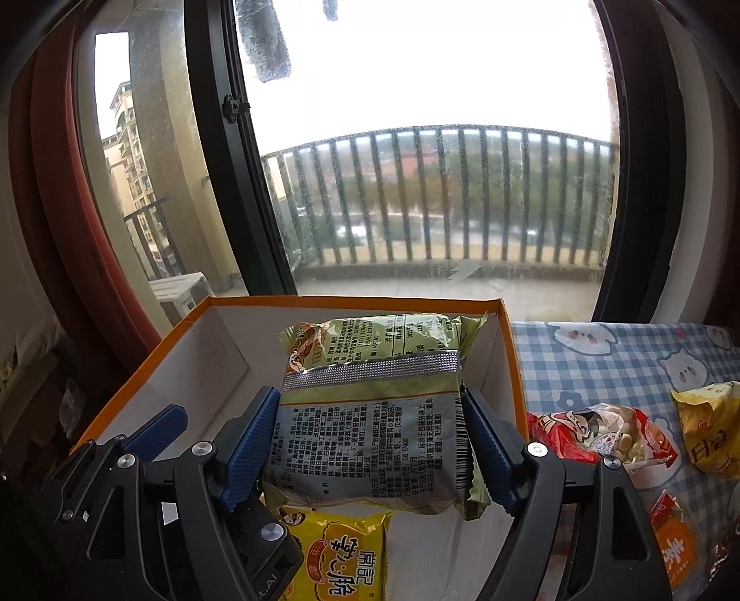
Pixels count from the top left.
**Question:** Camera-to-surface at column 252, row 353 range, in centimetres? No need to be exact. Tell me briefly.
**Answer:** About 31 cm.

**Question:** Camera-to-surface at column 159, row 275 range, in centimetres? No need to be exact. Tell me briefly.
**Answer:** About 197 cm.

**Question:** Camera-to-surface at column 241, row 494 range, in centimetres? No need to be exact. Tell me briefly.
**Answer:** About 7 cm.

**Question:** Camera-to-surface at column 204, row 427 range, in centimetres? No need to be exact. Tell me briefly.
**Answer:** About 25 cm.

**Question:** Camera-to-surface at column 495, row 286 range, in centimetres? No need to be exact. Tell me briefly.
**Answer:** About 54 cm.

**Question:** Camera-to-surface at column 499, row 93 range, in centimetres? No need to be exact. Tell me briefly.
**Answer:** About 32 cm.

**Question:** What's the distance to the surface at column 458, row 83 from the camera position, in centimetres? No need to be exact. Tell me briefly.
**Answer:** 33 cm.

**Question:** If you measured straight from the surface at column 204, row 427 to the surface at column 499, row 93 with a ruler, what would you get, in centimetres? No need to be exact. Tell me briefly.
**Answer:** Somewhere around 62 cm.

